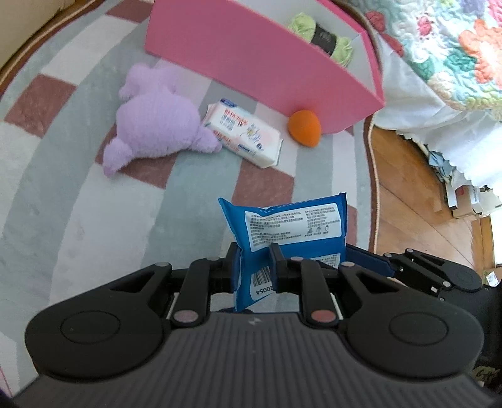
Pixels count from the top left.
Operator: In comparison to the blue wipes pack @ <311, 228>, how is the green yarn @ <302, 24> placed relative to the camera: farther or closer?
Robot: Farther
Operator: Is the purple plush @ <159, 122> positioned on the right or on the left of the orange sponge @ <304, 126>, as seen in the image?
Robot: Left
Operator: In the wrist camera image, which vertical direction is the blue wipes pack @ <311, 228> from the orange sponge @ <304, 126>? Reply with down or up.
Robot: Down
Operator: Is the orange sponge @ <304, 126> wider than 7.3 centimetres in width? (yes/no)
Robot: No
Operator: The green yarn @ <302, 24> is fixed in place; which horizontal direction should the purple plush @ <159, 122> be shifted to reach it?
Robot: Right
